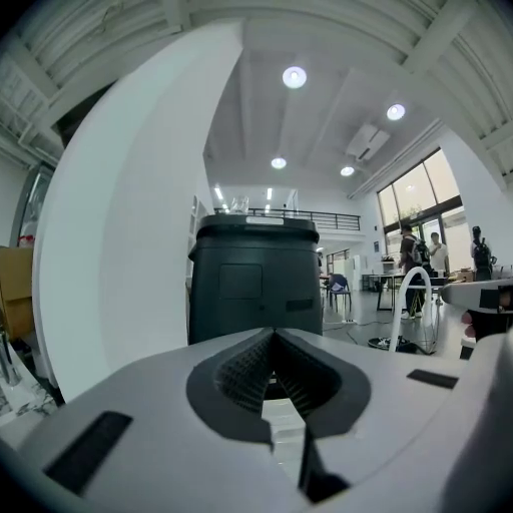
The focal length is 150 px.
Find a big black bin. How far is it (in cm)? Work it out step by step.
Location: (254, 266)
Edges: (192, 279), (318, 279)
Size in the image = 318 - 192 = 126 px
True size ~ 48.9 cm
Distance = focal length * true size / size in the image = 150 * 48.9 / 126 = 58.2 cm
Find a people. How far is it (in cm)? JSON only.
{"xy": [411, 246], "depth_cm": 200.4}
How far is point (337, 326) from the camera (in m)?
2.099
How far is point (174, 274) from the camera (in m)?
0.294
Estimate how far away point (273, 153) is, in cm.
492.2
